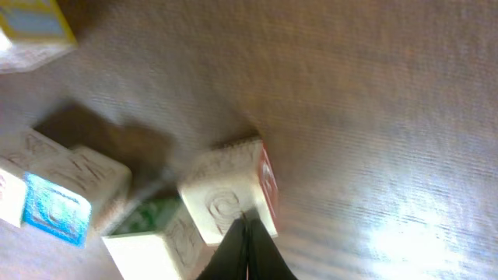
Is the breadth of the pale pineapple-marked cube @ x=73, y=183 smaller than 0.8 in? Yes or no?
no
